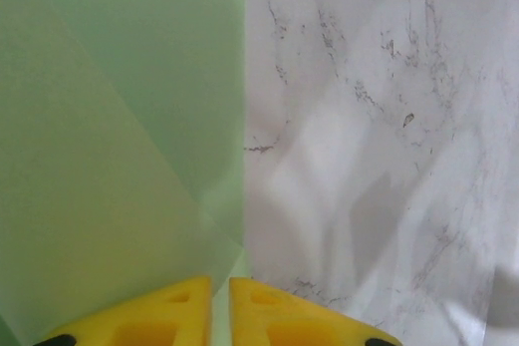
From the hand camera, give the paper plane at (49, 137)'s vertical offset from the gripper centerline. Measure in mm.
Up by 47 mm.

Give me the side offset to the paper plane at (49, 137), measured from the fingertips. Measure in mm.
Left by 28 mm.

